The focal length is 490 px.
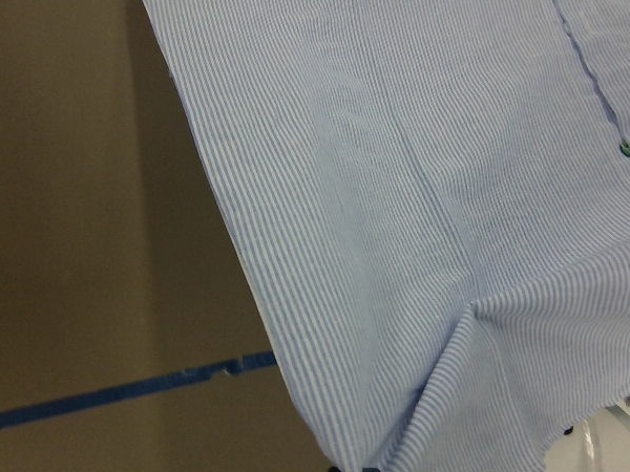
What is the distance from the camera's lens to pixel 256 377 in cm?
30.5

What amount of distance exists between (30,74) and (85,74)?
1.20 inches

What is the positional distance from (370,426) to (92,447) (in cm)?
19.3

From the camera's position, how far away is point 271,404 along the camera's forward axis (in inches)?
12.06

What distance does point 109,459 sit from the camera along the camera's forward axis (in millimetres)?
289

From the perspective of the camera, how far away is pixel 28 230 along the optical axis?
0.288 metres

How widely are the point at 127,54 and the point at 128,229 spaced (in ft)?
0.342

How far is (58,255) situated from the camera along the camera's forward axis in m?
0.290

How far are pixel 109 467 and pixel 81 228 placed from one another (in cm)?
14.2

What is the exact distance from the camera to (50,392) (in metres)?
0.286

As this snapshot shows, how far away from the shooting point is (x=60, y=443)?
0.286 metres

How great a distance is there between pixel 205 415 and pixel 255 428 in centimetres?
3.2

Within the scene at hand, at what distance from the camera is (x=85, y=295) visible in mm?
292

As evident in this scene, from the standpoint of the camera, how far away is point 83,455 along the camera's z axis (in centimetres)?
28.8

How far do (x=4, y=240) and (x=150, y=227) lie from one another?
8.3 cm

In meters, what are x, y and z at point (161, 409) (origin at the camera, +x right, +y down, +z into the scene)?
(-0.093, 0.105, 0.295)

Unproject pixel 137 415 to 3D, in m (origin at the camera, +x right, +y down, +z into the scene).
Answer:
(-0.106, 0.108, 0.293)

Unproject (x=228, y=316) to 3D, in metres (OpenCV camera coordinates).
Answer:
(-0.053, 0.050, 0.303)
